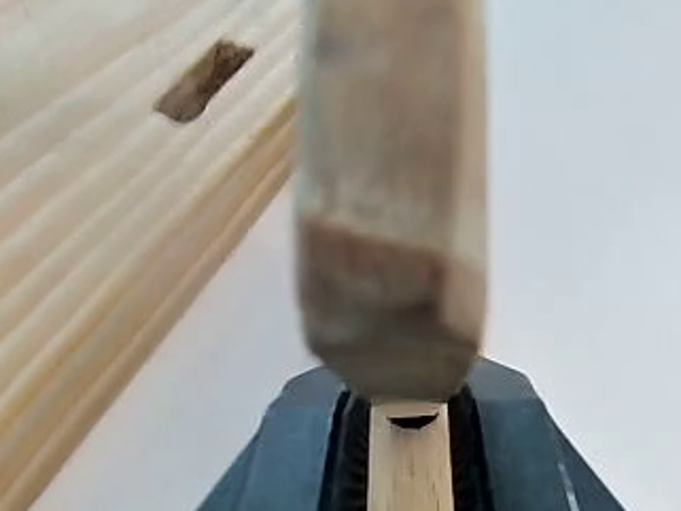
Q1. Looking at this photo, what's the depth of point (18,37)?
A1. 22.5 centimeters

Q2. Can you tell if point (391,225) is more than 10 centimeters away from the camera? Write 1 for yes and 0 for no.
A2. 0

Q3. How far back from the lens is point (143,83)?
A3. 21.1 centimeters

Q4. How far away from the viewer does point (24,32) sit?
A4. 22.7 centimeters

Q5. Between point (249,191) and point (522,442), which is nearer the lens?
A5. point (522,442)

